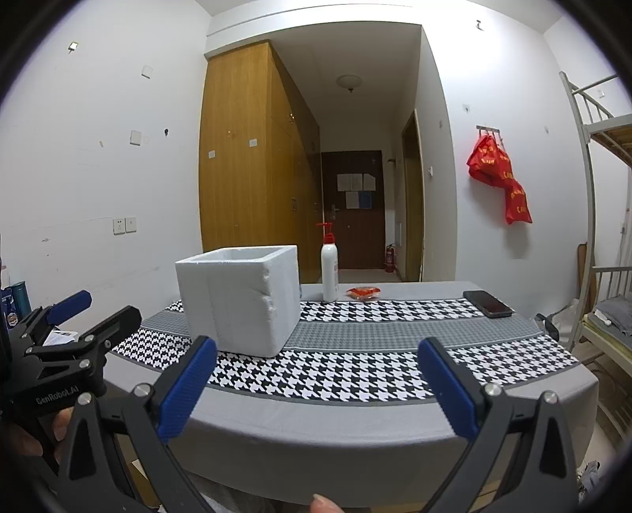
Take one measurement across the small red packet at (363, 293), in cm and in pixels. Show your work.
Real size: about 8.5 cm
Edge pixels: (347, 293), (378, 293)
Size in pixels = 378 - 347 = 31 px
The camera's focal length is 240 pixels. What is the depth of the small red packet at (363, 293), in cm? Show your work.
Depth = focal length * real size / size in pixels = 240 * 8.5 / 31 = 65.8 cm
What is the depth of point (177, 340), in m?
0.421
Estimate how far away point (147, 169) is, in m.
1.138
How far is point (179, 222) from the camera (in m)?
1.498
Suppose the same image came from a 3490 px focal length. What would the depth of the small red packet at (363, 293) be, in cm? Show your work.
Depth = focal length * real size / size in pixels = 3490 * 8.5 / 31 = 956.9 cm
